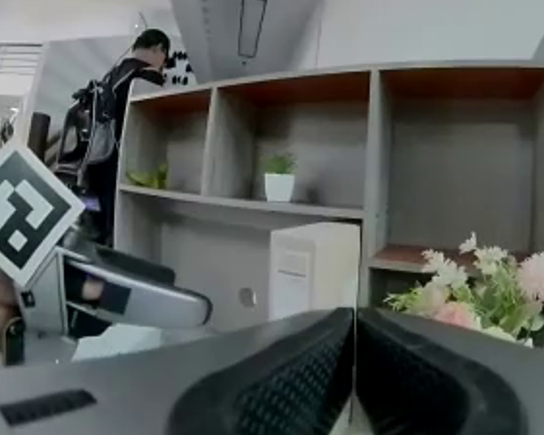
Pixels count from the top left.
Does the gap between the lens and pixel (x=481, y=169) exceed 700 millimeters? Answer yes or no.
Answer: No.
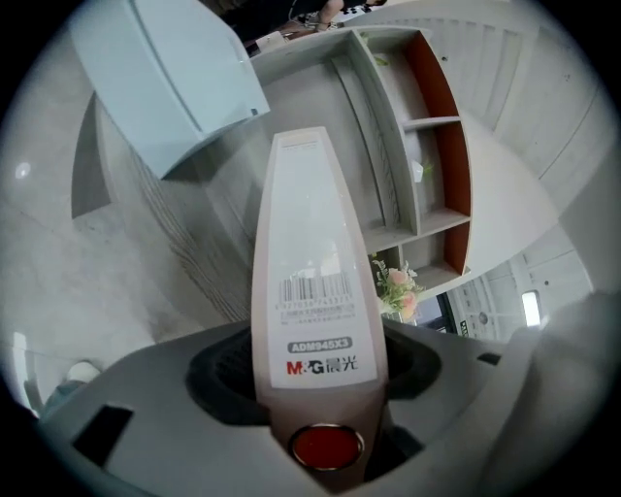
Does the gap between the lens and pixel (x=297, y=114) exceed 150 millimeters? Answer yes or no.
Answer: Yes.
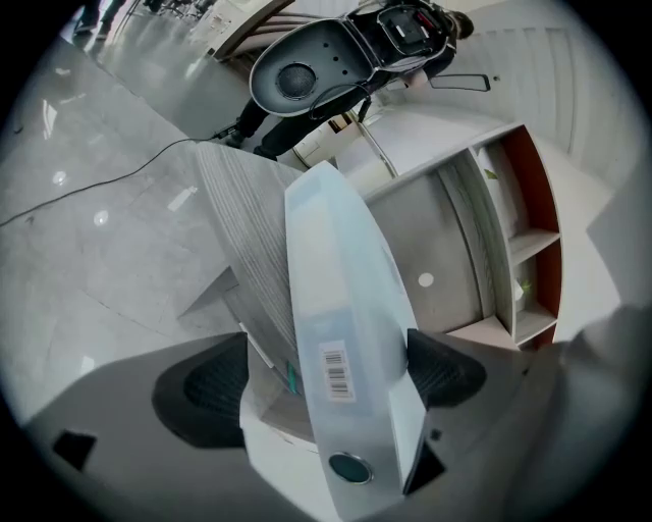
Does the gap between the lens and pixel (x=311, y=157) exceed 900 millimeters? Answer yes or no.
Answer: Yes.
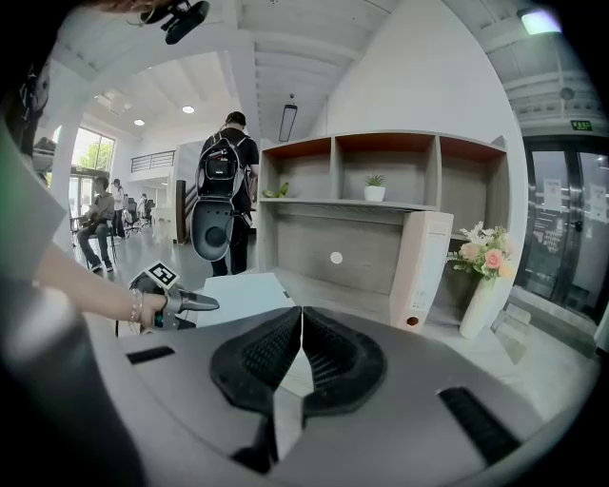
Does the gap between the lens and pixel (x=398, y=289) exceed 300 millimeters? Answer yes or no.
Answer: Yes.
